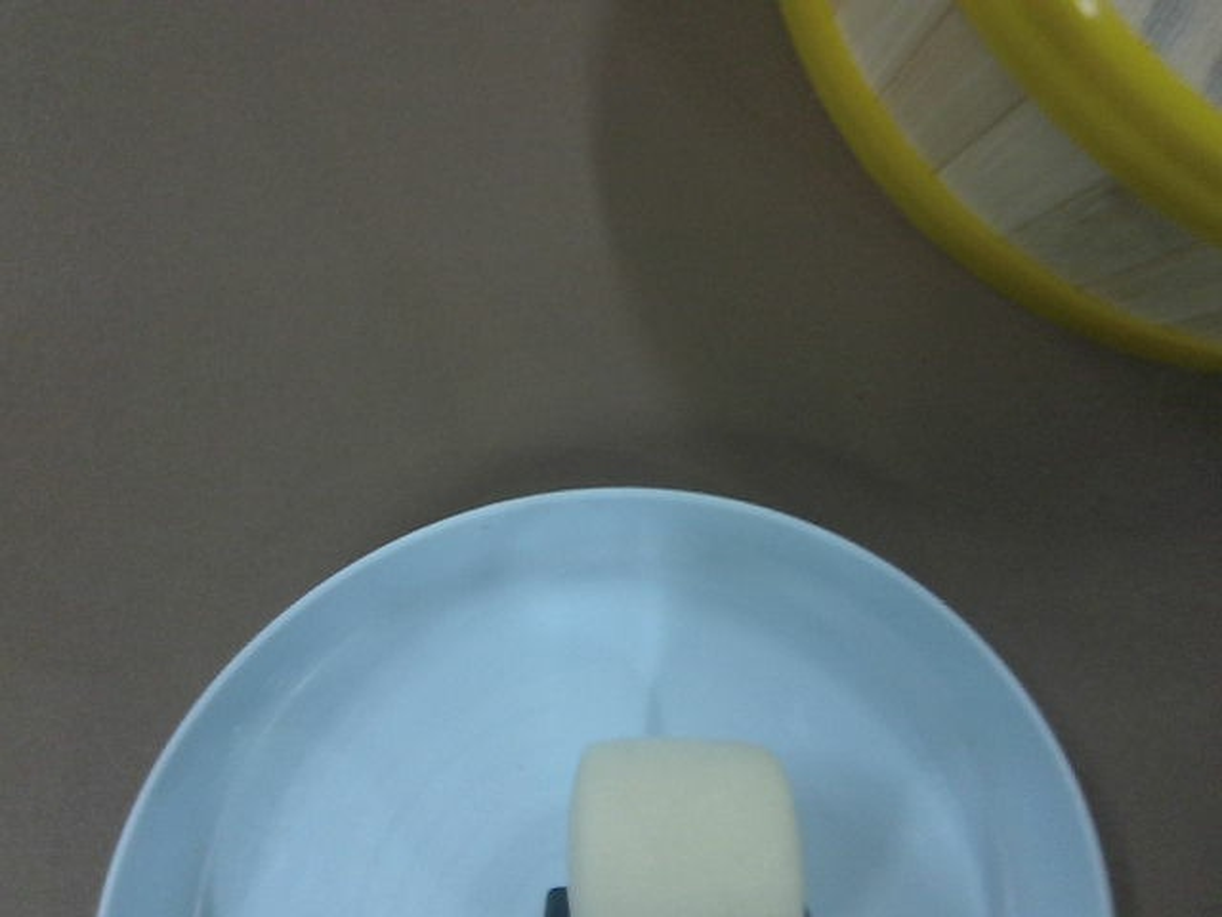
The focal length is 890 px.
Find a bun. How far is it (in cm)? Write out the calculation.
Position in the image: (684, 828)
Edges: (571, 829), (797, 829)
Apparent size = 797 - 571 = 226 px
Real size: about 3.0 cm
Distance = focal length * real size / apparent size = 890 * 3.0 / 226 = 11.8 cm
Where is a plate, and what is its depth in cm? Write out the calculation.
Position in the image: (380, 765)
Edges: (195, 703), (1033, 703)
Apparent size = 1033 - 195 = 838 px
Real size: about 14.8 cm
Distance = focal length * real size / apparent size = 890 * 14.8 / 838 = 15.7 cm
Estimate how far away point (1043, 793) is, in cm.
16.3
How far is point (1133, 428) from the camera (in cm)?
18.5
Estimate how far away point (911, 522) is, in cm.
18.3
